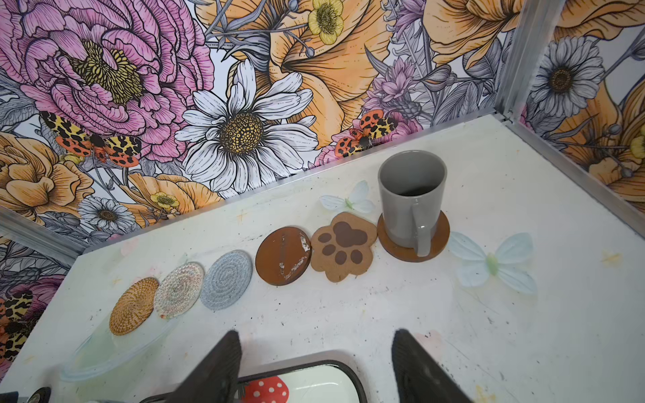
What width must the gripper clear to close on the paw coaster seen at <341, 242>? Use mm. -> Around 116 mm across.
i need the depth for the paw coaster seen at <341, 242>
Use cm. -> Roughly 39.9 cm.
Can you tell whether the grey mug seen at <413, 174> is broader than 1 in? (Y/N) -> Y
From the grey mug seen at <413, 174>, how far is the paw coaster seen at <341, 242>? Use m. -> They're about 0.158 m apart.
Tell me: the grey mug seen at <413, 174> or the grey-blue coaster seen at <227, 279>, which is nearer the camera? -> The grey mug is the nearer one.
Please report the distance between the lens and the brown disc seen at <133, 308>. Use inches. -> Looks like 18.2 in.
